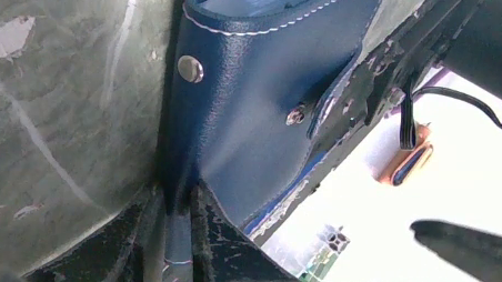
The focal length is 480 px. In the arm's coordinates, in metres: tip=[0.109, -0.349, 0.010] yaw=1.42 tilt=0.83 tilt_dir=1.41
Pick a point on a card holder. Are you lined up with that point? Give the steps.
Card holder: pixel (259, 66)
Spot straight below the gripper: (165, 175)
Error right in the picture ≈ 0.017 m
Error up in the picture ≈ 0.048 m
Picture right, in the arm's axes = (cos(yaw), sin(yaw)) = (cos(1.42), sin(1.42)) = (0.150, 0.989)
Picture up, in the arm's axes = (-sin(yaw), cos(yaw)) = (-0.989, 0.150)
Move = error right · picture right + error up · picture up = 0.017 · (0.150, 0.989) + 0.048 · (-0.989, 0.150) = (-0.045, 0.024) m
Goal = tip + move = (0.109, -0.349) + (-0.045, 0.024) = (0.064, -0.325) m
Length of the move = √((-0.045)² + 0.024²) = 0.051 m
Lined up (within 0.02 m)? 0.051 ≥ 0.02, so no
